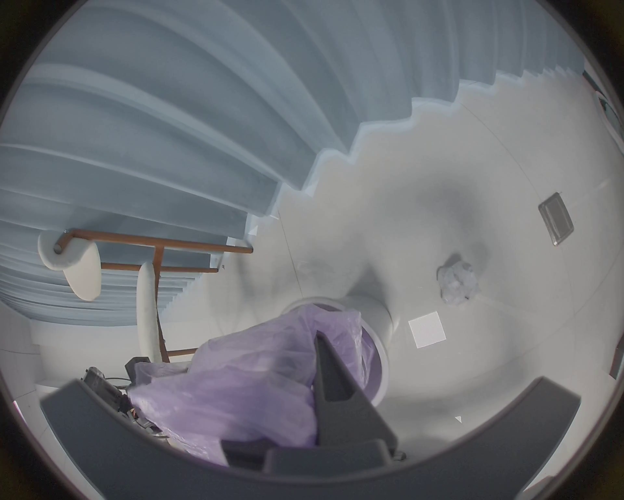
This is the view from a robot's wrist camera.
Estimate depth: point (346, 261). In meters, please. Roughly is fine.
I'd estimate 0.50 meters.
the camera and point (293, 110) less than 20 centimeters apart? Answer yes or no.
No.
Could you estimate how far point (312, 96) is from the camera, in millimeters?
The depth is 294 millimeters.
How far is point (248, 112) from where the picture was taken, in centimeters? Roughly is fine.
Maybe 32 centimeters.
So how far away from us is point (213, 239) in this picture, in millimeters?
About 758 millimeters from the camera.
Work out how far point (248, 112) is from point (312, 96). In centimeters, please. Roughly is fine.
Close to 16 centimeters.
